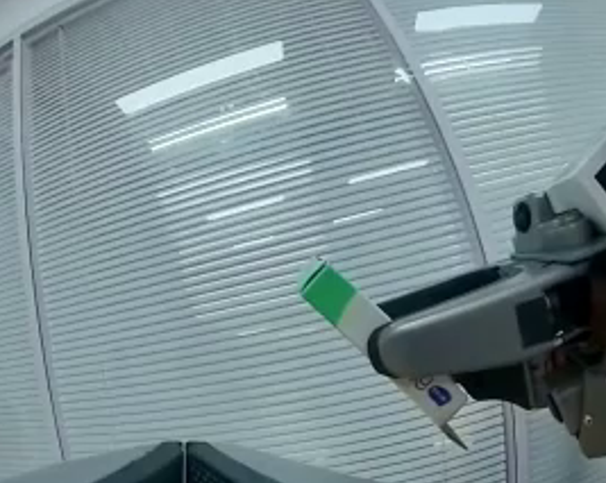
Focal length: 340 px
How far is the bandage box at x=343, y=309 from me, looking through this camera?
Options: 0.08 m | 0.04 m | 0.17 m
0.17 m
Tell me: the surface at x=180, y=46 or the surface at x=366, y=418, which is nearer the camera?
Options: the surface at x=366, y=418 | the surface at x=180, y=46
the surface at x=366, y=418
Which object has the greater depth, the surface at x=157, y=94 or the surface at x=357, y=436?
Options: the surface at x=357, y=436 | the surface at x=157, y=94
the surface at x=157, y=94
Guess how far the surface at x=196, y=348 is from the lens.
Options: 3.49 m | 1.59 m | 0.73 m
0.73 m
